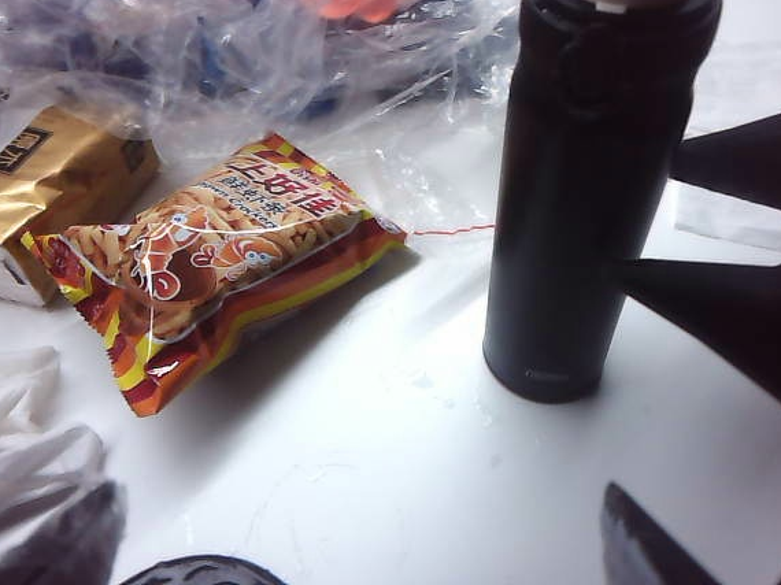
the gold packet at (41, 189) side relative to gripper (left/right) = left
the snack bag at (228, 258) sideways distance from gripper (meters) = left: 0.09
forward distance from fingertips along the gripper's axis to the gold packet at (41, 189) (meters) = 0.27
